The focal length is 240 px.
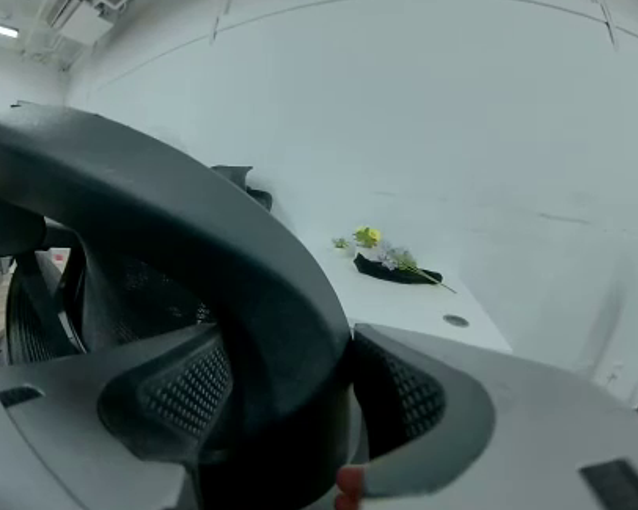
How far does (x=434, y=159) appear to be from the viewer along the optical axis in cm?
99.4

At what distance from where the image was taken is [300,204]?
1.243 m

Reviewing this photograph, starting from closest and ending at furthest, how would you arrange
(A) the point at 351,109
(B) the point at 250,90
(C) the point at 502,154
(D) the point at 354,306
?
(D) the point at 354,306, (C) the point at 502,154, (A) the point at 351,109, (B) the point at 250,90

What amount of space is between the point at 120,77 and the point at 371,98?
296.6cm

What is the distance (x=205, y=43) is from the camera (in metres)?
1.265

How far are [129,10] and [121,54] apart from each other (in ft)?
3.083

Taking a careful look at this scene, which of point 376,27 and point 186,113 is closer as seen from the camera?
point 376,27

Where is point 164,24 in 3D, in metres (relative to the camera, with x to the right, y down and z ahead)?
(-1.551, -2.304, 1.379)

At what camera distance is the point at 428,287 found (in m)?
0.882

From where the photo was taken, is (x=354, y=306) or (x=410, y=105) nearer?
(x=354, y=306)

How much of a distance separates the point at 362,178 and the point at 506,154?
27.29 inches

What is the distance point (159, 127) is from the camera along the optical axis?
1.533m

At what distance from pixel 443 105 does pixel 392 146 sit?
0.324 meters

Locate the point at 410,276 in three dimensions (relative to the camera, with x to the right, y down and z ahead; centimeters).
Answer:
(35.2, 9.0, 91.2)

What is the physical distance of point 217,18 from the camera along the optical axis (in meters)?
1.191

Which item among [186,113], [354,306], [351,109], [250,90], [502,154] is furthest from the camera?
[186,113]

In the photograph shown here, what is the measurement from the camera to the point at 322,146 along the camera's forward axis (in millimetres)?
1146

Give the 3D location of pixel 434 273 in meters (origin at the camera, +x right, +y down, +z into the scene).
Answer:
(0.465, 0.086, 0.942)

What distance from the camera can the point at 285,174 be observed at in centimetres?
124.3

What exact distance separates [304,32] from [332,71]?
377 mm

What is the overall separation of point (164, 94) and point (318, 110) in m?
1.500

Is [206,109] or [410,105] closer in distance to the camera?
[410,105]

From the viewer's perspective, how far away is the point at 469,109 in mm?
894
